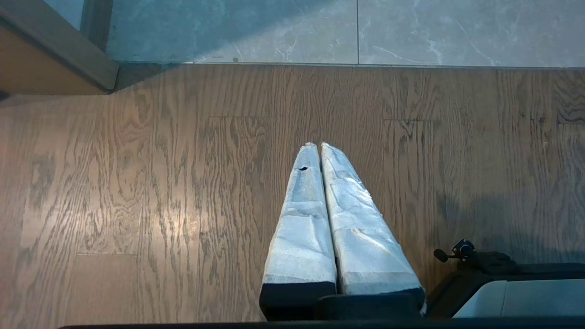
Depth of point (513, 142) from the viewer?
25.8 in
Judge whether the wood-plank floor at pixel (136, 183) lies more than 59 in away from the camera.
no
